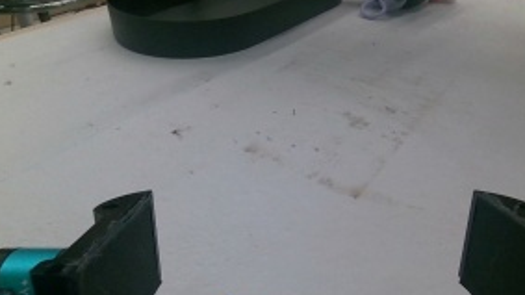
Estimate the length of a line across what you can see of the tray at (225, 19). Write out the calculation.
Actual size ≈ 18.9 cm
Opposite edges: (112, 22), (305, 22)
Apparent size = 305 − 112 = 193 px
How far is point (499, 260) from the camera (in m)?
0.090
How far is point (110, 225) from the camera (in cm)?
8.3
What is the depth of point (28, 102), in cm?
28.7
